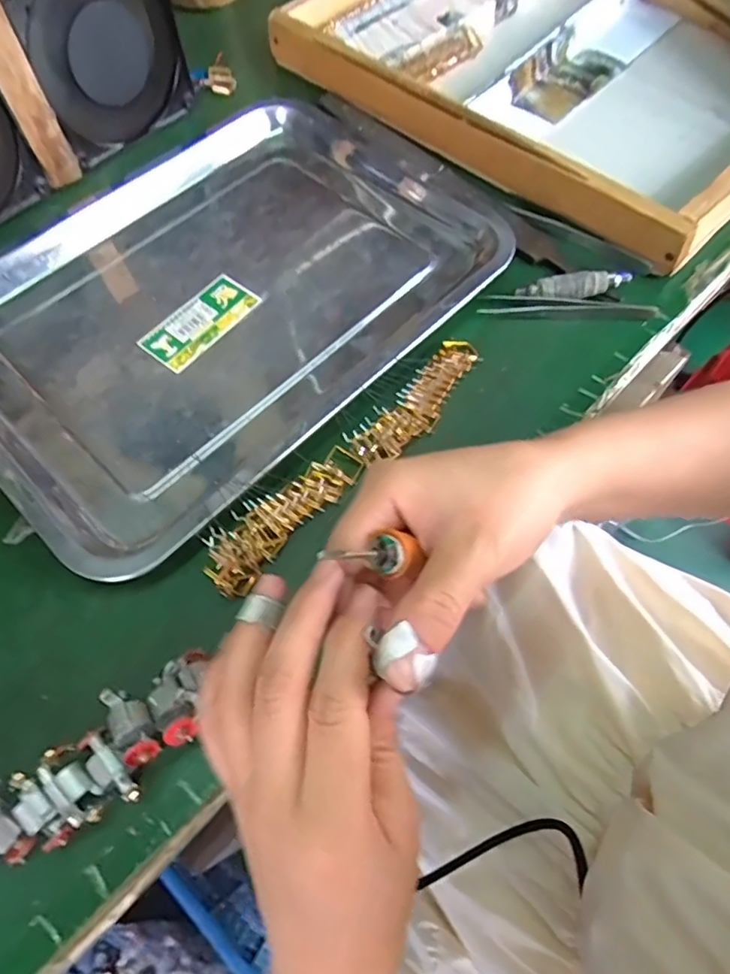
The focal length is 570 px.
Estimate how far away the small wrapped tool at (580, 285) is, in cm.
37.4
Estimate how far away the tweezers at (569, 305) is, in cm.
37.3
